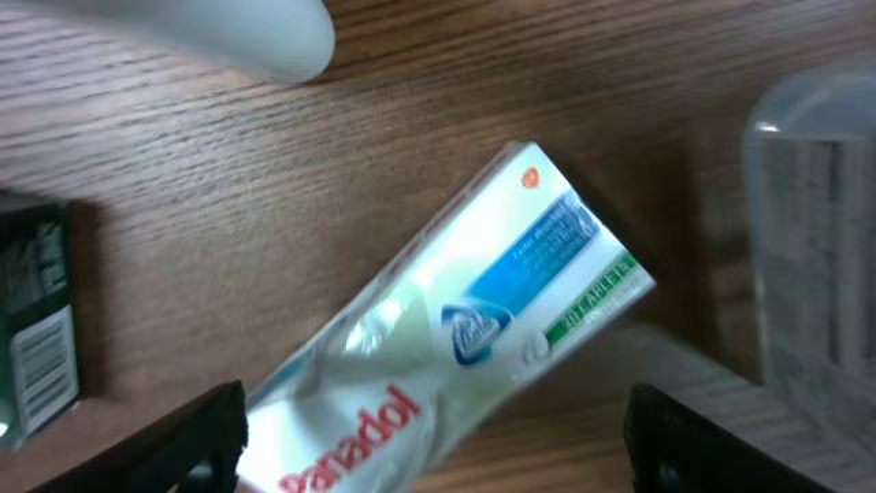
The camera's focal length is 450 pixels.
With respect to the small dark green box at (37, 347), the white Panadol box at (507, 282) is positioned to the right in the frame.
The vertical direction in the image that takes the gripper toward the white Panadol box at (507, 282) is up.
